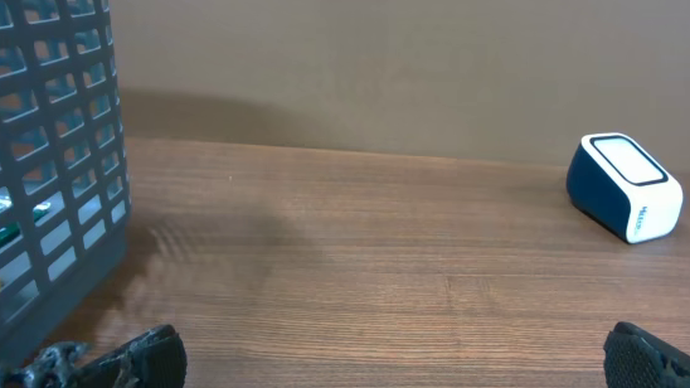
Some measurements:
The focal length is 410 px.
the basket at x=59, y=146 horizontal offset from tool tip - left 219 millimeters
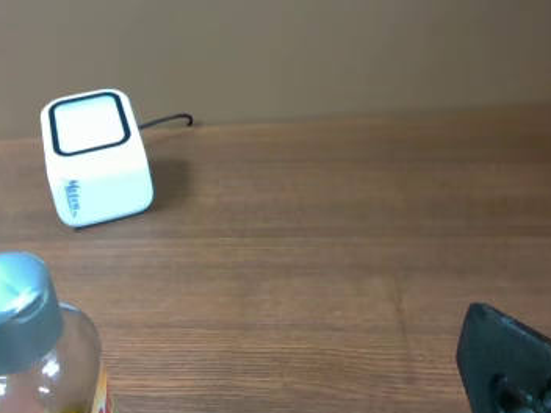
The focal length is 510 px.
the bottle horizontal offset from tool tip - left 55 millimeters
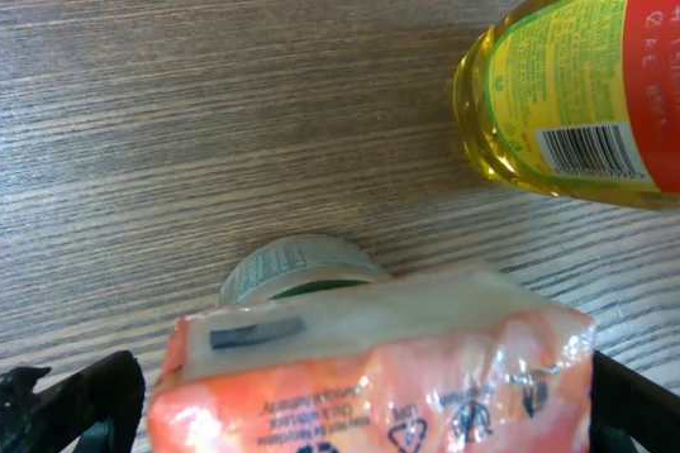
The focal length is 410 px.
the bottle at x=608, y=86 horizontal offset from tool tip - right 56 millimeters
